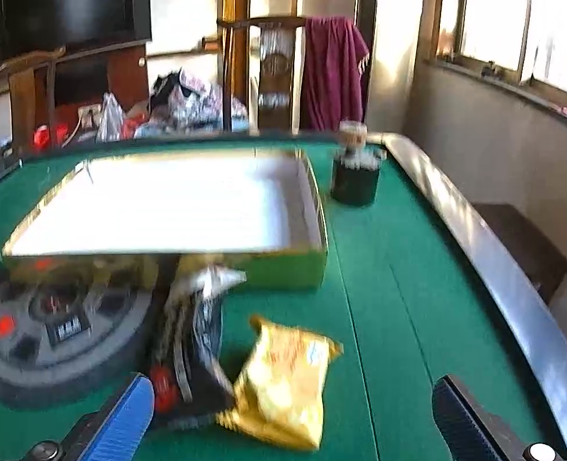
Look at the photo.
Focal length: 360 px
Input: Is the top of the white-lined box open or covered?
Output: Open
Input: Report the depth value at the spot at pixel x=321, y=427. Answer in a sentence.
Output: The camera is 18.6cm from the spot at pixel x=321, y=427.
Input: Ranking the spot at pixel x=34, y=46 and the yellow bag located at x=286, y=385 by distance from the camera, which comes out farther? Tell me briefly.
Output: The spot at pixel x=34, y=46, by depth.
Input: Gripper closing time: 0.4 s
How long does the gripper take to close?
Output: The gripper takes 0.4 s to close.
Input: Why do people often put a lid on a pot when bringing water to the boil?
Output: A lid keeps the heat in, so the water boils sooner.
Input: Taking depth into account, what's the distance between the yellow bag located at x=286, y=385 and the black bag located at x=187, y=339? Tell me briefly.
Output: Close to 6.5cm.
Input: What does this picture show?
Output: A black packet and a yellow packet lie on a green table in front of a white-lined box, with a small dark container behind and gripper tips at the lower edges.
